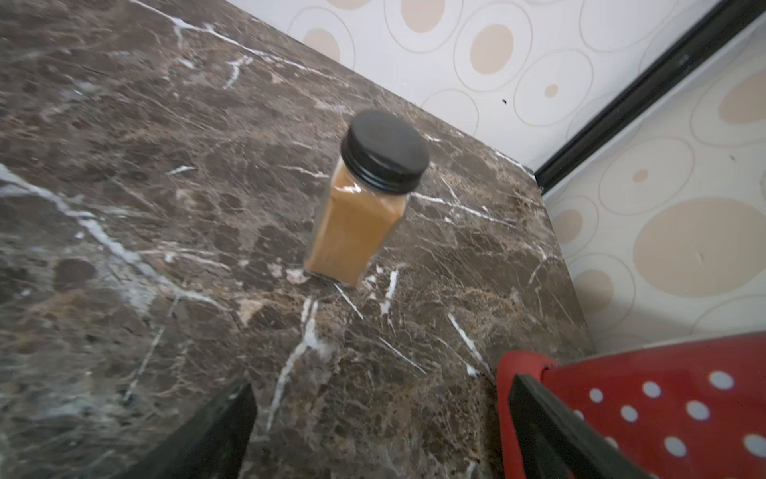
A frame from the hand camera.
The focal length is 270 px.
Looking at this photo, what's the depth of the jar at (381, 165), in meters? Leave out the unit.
0.115
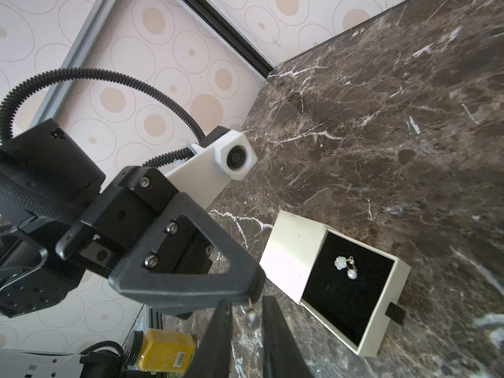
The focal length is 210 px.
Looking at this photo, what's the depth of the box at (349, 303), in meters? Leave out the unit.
0.185
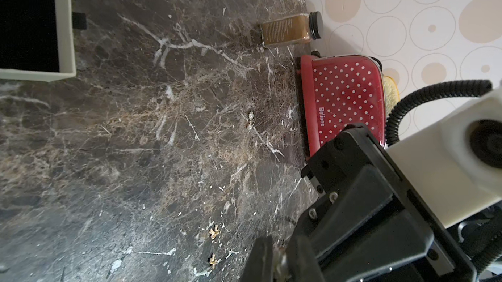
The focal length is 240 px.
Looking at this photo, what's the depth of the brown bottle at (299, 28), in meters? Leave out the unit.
0.410
